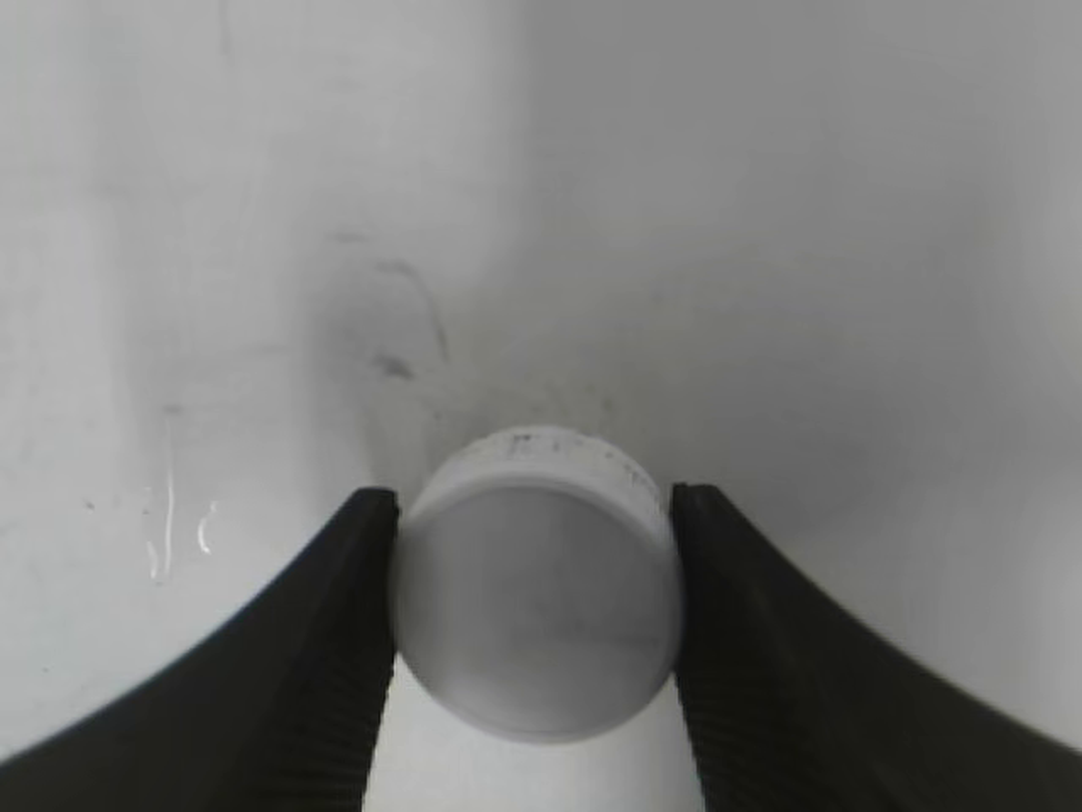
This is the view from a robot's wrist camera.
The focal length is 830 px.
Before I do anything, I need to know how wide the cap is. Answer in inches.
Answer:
1.4 inches
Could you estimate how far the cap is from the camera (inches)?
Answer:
4.2 inches
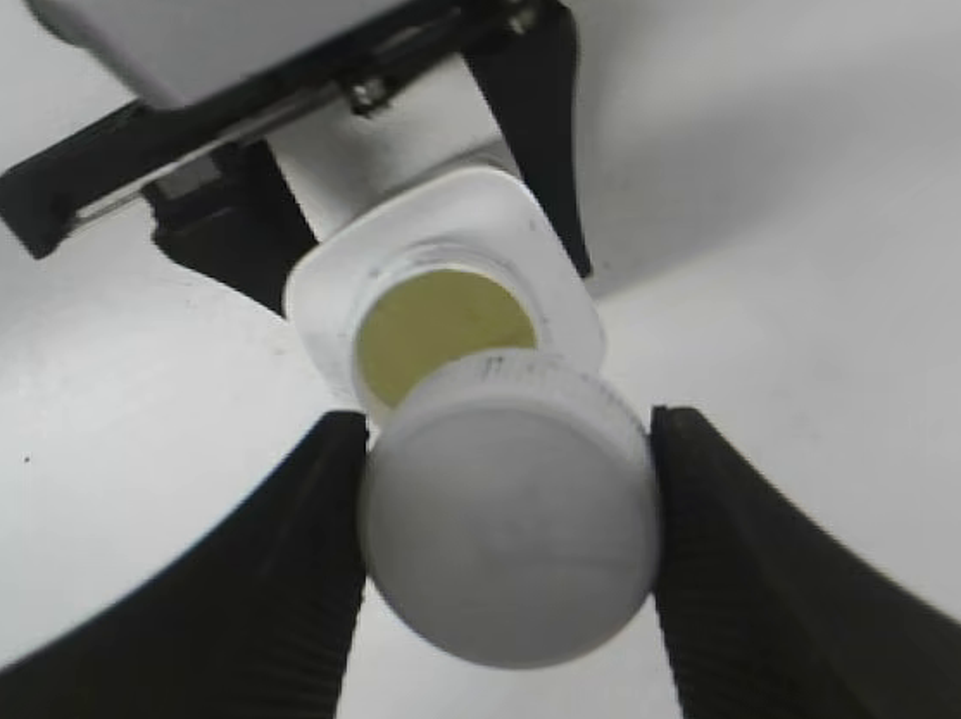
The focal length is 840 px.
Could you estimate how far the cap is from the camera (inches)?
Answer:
4.0 inches
